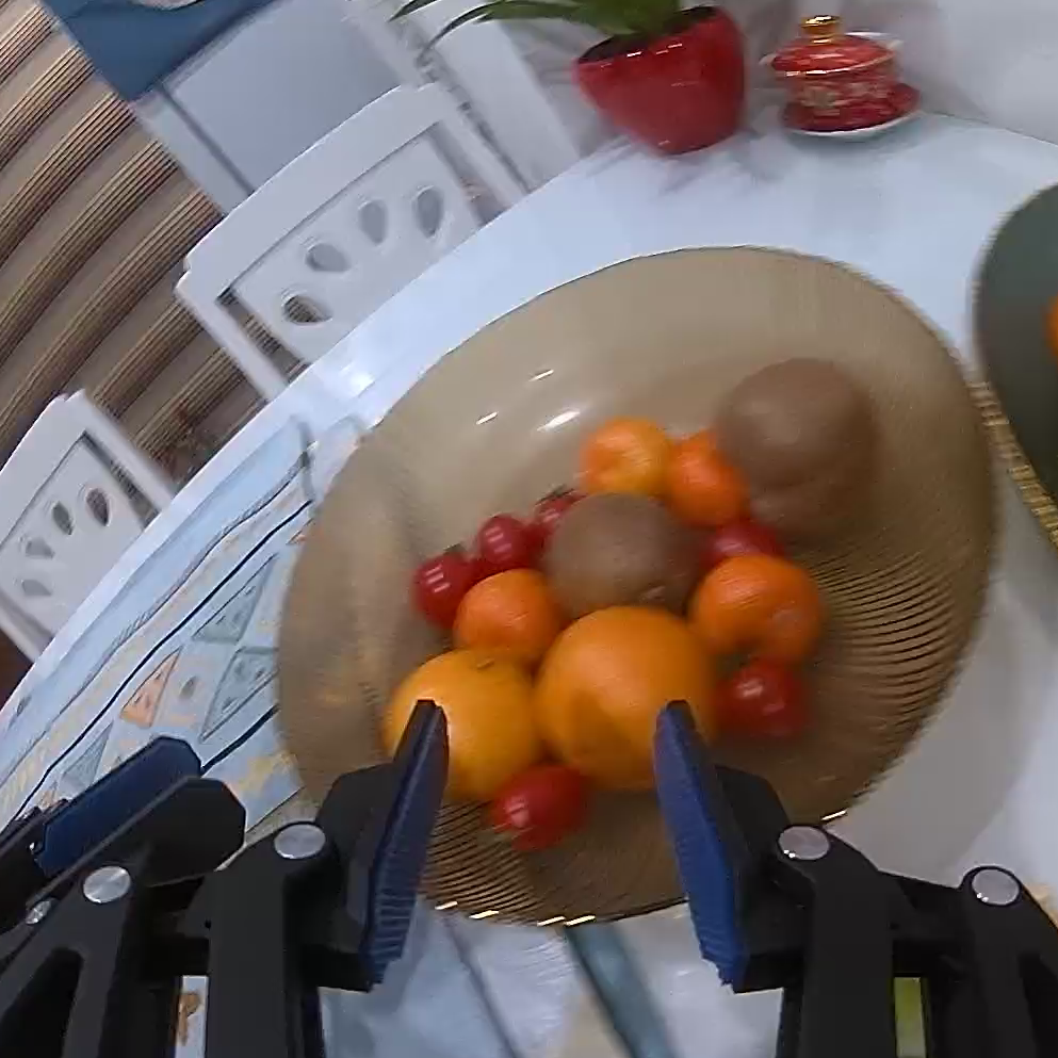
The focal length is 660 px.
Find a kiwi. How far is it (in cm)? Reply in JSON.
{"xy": [619, 548], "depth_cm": 22.5}
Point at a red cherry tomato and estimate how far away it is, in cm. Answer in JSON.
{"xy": [542, 802], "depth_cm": 19.2}
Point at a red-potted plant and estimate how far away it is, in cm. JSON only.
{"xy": [672, 76], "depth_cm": 41.7}
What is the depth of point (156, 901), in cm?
6.7
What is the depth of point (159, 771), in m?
0.154
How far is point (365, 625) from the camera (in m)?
0.280
